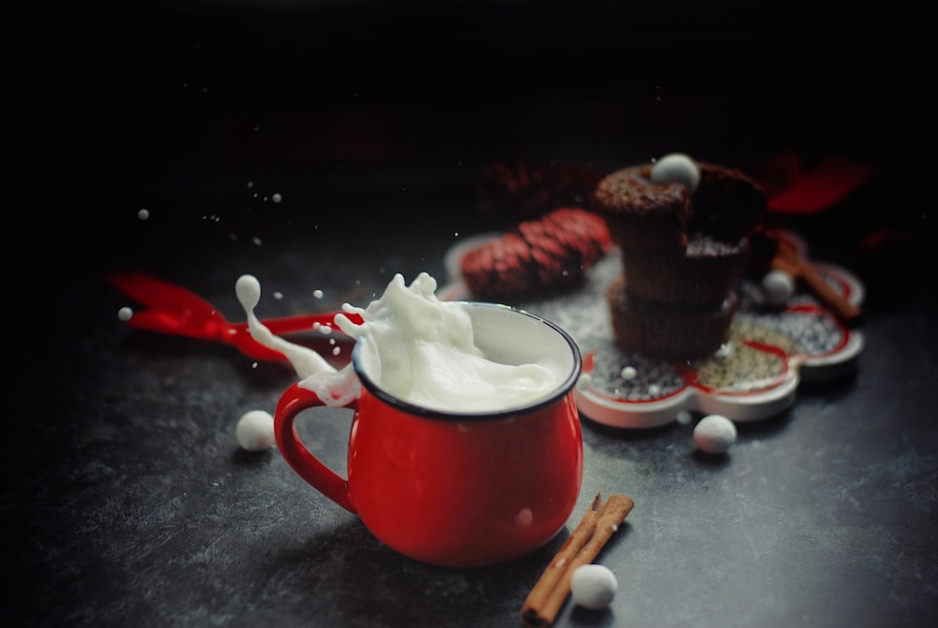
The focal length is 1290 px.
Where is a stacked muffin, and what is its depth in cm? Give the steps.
Location: (678, 253)
Endpoints: (667, 359), (688, 158)
Size in the image = sqrt((688 - 667)**2 + (359 - 158)**2) = 202 px
True size ~ 9.1 cm
Distance from the camera = focal length * true size / size in the image = 1290 * 9.1 / 202 = 58.1 cm
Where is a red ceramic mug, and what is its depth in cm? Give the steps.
Location: (457, 455)
Endpoints: (310, 483), (581, 433)
Size in the image = sqrt((581 - 310)**2 + (483 - 433)**2) = 276 px
True size ~ 9.8 cm
Distance from the camera = focal length * true size / size in the image = 1290 * 9.8 / 276 = 45.8 cm
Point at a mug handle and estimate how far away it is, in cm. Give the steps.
Location: (300, 450)
Endpoints: (282, 394), (351, 512)
Size in the image = sqrt((351 - 282)**2 + (512 - 394)**2) = 137 px
True size ~ 5.0 cm
Distance from the camera = focal length * true size / size in the image = 1290 * 5.0 / 137 = 47.1 cm
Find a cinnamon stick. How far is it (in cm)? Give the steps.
Location: (815, 283)
Endpoints: (779, 250), (857, 321)
Size in the image = sqrt((857 - 779)**2 + (321 - 250)**2) = 105 px
True size ~ 5.4 cm
Distance from the camera = focal length * true size / size in the image = 1290 * 5.4 / 105 = 66.3 cm
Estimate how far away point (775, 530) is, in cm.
50.2
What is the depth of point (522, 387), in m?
0.474
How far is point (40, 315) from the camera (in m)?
0.654
